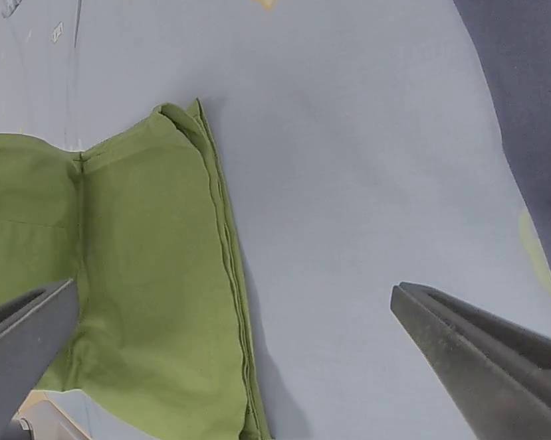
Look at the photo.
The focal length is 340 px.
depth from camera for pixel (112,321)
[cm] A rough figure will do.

It's about 30cm away.

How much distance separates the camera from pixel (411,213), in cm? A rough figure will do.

The depth is 17cm.

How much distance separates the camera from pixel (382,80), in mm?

About 173mm.

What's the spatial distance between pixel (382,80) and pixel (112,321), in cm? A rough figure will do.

Just about 29cm.

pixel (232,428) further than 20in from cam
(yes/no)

no

